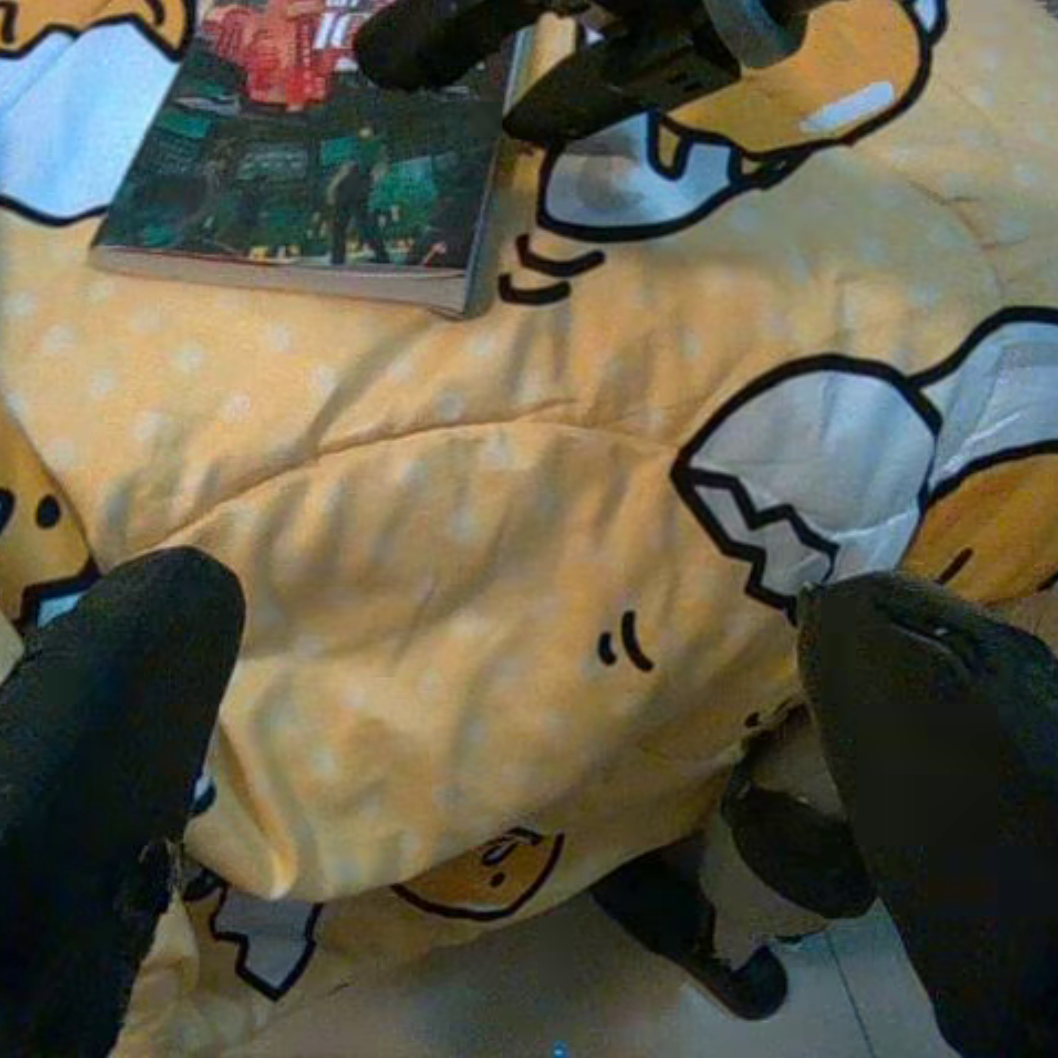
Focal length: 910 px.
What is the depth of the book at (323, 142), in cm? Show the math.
Actual span ≈ 13.3 cm
Edge pixels: (153, 122), (494, 163)
Span in the image = √((494 - 153)² + (163 - 122)²) = 343 px
Distance = focal length · actual span / span in the image = 910 · 13.3 / 343 = 35.3 cm
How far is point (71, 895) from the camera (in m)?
0.064
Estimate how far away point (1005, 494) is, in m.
0.367
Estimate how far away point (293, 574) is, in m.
0.311
